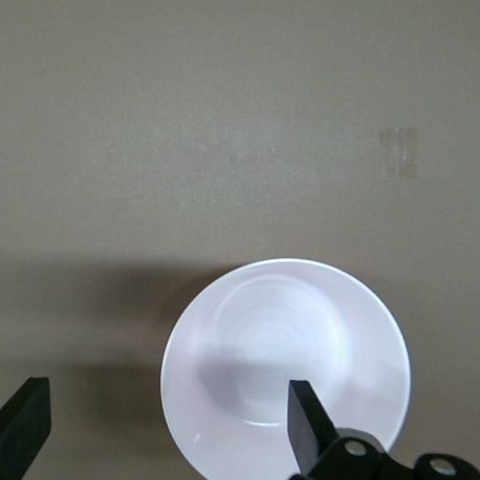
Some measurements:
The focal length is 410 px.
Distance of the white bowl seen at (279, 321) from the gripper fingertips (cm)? 9.2 centimeters
